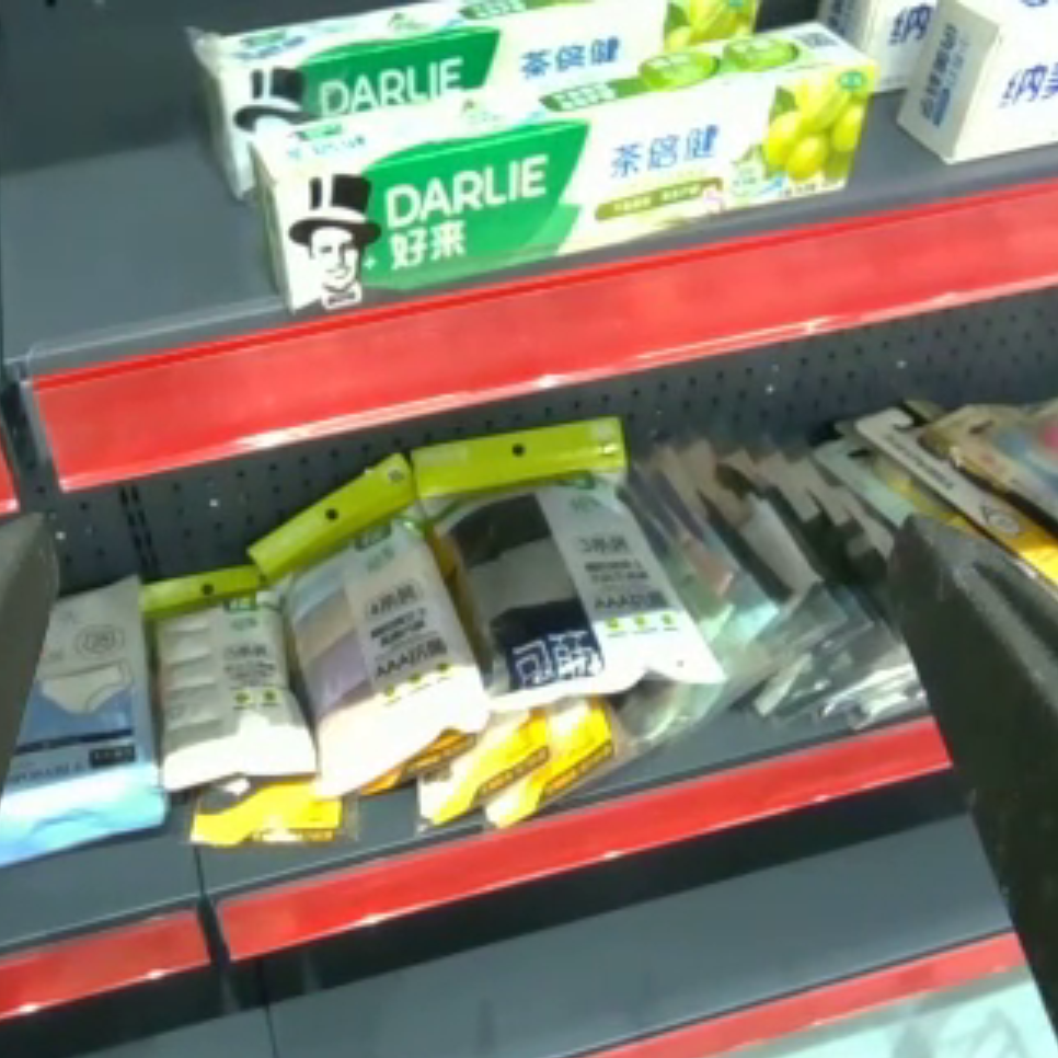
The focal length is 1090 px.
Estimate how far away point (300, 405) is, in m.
0.386
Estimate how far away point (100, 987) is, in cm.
69.5
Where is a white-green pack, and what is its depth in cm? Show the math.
Location: (405, 54)
Edge pixels: (211, 116), (657, 54)
Apparent size = √((657 − 211)² + (116 − 54)²) = 450 px
True size ≈ 18.3 cm
Distance = focal length × true size ÷ apparent size = 1090 × 18.3 ÷ 450 = 44.3 cm
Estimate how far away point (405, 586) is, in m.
0.735
